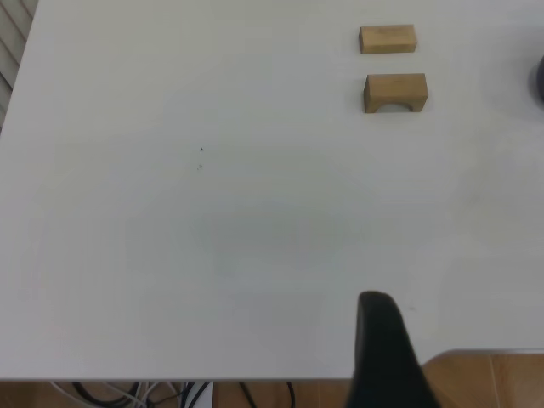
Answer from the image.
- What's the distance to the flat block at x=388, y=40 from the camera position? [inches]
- The flat block at x=388, y=40 sits about 23 inches away.
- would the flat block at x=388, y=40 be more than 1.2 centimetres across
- Yes.
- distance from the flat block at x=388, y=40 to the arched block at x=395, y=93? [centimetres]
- The distance is about 8 centimetres.
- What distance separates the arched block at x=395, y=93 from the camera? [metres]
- Maybe 0.54 metres.
